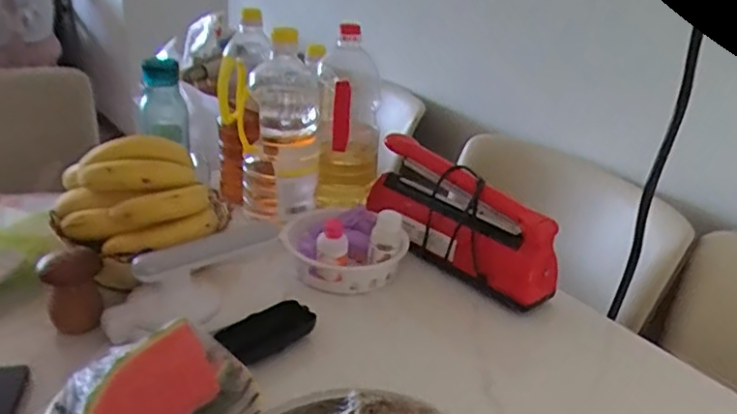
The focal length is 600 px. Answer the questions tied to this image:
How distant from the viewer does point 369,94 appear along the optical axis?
0.813 m

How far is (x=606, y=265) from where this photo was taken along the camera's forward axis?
86.0 cm

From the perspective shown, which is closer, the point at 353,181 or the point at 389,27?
the point at 353,181

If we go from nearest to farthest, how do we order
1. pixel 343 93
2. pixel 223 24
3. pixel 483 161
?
pixel 343 93 → pixel 483 161 → pixel 223 24

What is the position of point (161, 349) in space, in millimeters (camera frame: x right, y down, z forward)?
(-183, 126, 532)

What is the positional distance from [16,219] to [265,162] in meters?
0.336

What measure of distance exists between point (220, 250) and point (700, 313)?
63.8 cm

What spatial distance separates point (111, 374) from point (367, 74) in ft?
1.591

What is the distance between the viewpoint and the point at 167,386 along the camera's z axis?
53.9cm

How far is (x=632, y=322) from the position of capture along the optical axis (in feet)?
2.636

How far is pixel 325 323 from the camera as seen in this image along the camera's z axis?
0.699m

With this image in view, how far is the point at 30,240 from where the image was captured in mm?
799

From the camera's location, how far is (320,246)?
0.704 metres

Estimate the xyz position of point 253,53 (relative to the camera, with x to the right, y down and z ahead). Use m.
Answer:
(-0.149, -0.199, 0.781)

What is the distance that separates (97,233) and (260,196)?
0.227 metres

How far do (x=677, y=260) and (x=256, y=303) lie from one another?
1.756ft

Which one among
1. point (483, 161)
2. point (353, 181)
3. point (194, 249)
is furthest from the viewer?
point (483, 161)

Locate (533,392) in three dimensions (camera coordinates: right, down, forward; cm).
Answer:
(17.6, 19.8, 64.3)

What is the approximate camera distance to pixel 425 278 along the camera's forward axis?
2.482 feet

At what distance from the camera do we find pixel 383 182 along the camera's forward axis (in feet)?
2.778

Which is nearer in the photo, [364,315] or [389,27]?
[364,315]

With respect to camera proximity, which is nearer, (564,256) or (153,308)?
(153,308)

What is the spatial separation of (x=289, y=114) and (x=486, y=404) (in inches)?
15.94
